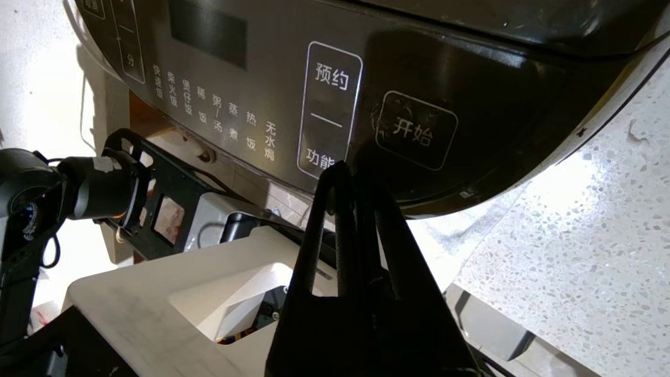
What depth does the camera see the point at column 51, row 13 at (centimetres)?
62.2 cm.
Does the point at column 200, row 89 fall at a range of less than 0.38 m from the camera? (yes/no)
Yes.
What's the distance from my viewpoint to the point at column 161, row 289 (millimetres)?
264 mm.
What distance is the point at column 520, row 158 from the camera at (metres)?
0.103 m.
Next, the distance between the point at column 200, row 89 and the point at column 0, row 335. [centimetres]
48.0 cm.
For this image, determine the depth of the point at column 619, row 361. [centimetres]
28.7 cm.
